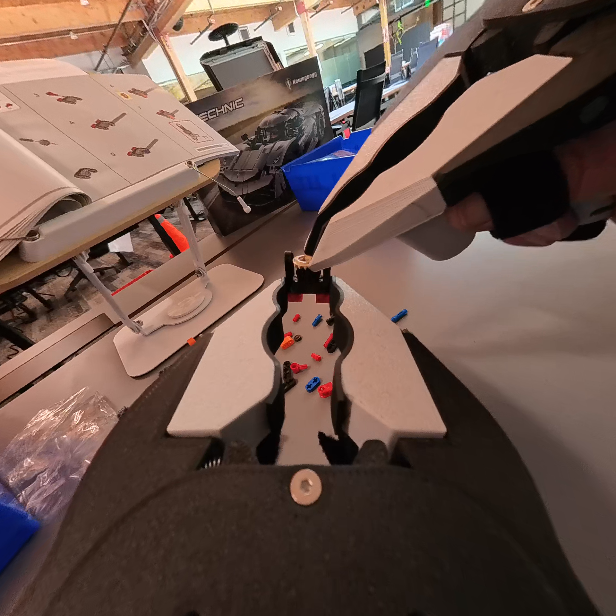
Estimate how far from the lens point 177,326 is.

roughly 38.5 cm

How far off is point 44,365 from whoever took this picture?

roughly 42.8 cm

What's farther from the viewpoint: point 211,459 or point 15,78?

point 15,78

What's the camera's distance to point 382,360?

roughly 8.2 cm

Which of these is closer to the viewer: point 261,401 or point 331,233?

point 261,401

distance point 382,360 and point 15,78

roughly 53.9 cm

